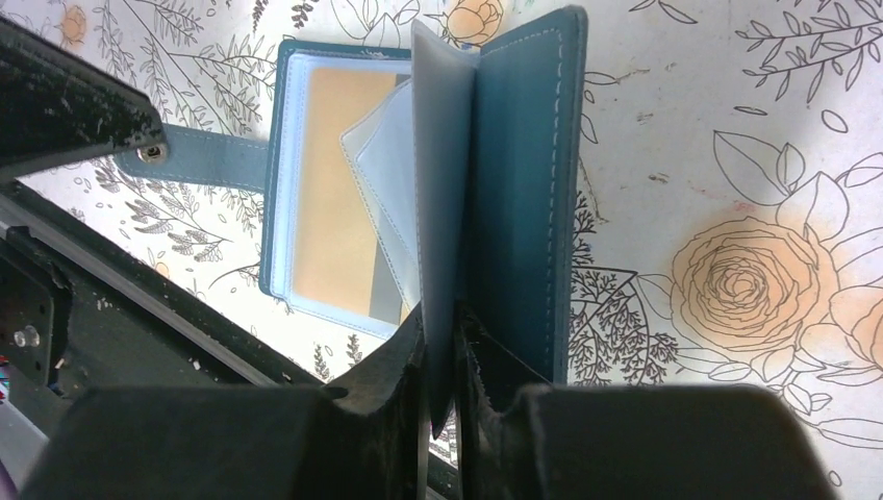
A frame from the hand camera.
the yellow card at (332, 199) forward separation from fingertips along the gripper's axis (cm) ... 4.5
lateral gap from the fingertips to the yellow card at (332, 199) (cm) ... left 4.2
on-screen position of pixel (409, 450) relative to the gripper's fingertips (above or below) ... below
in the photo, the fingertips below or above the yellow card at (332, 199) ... below
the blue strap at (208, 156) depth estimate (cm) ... 19.8
